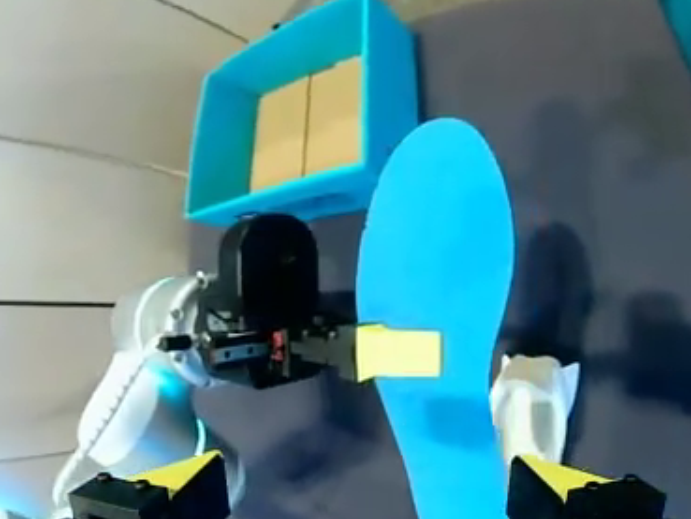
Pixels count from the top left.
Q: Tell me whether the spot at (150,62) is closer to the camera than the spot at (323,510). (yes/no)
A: no
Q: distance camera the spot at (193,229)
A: 2.9ft
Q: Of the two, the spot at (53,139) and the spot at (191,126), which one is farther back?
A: the spot at (191,126)
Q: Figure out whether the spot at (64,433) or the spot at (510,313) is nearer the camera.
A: the spot at (510,313)
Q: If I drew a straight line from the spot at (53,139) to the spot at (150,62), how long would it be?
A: 1.9ft
